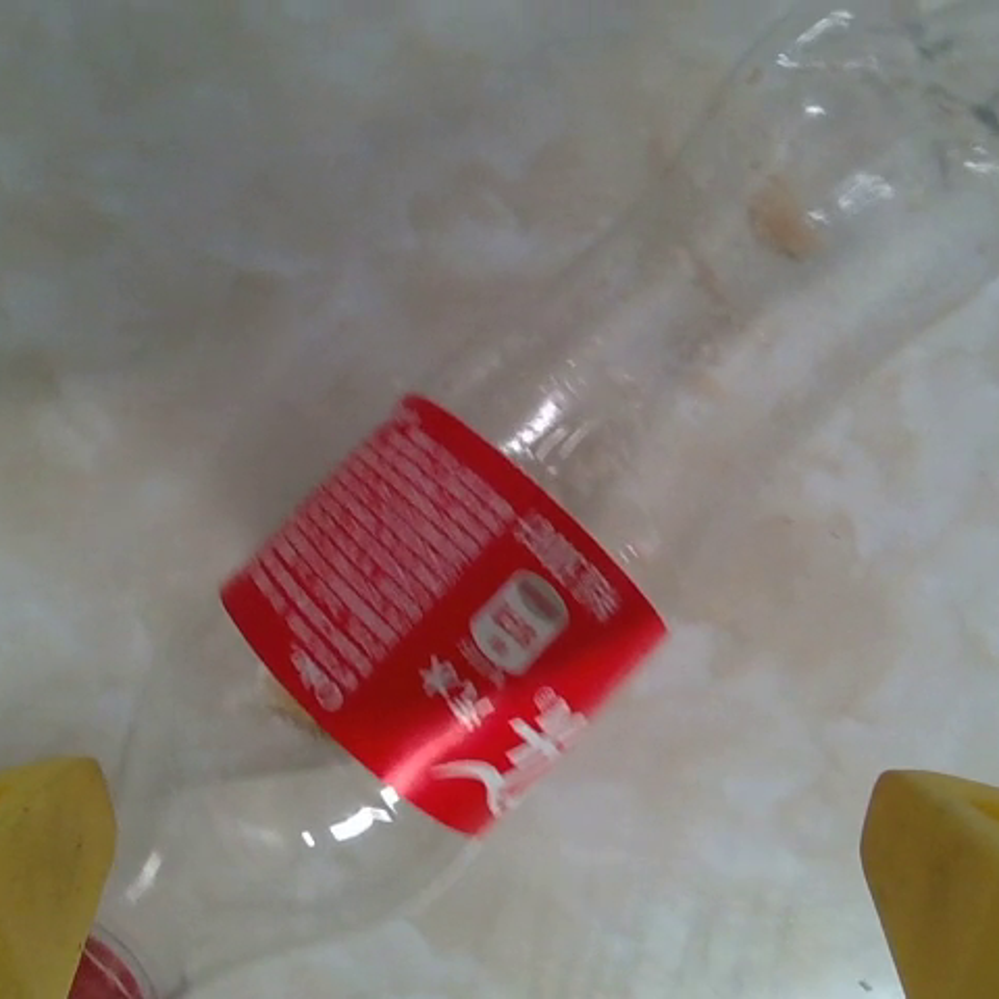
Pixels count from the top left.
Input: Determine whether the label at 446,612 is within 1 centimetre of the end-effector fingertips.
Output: no
